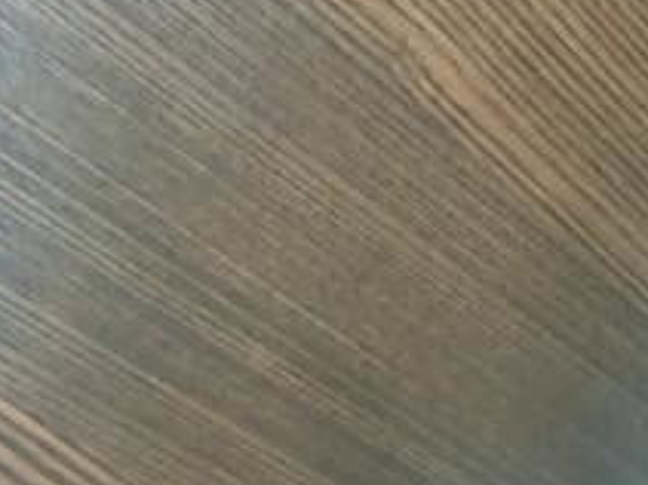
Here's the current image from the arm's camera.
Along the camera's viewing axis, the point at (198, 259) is 10in out.
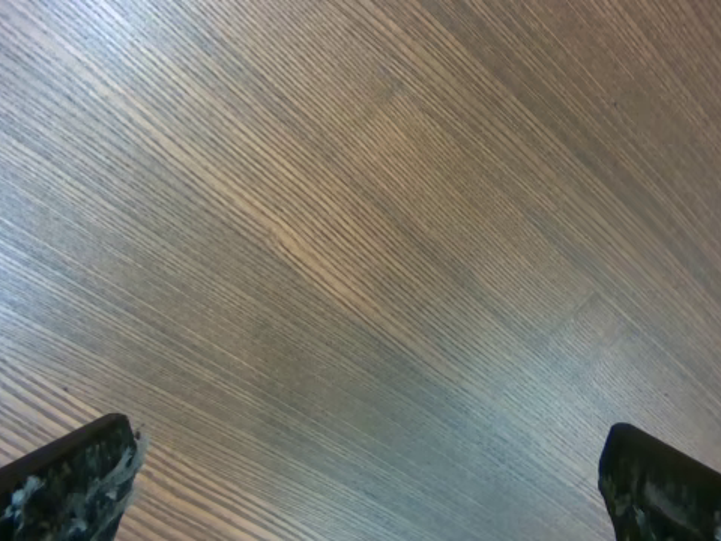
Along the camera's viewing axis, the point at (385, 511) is 12in out.
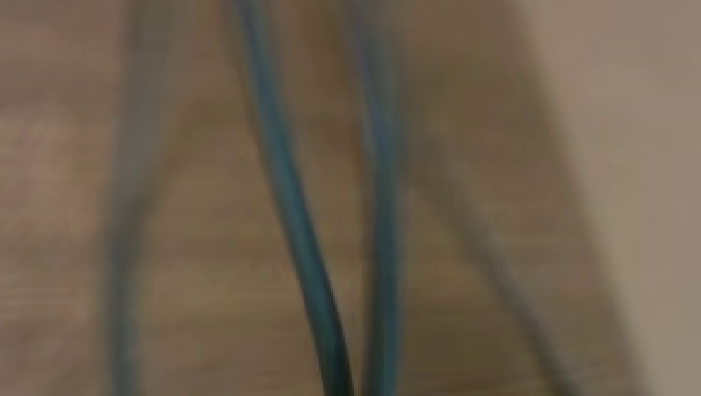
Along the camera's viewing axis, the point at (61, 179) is 7in out.
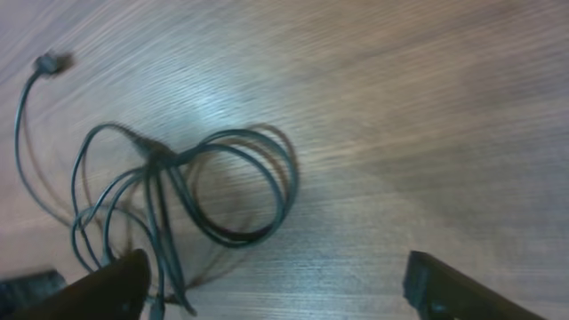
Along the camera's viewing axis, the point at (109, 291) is 3in out.
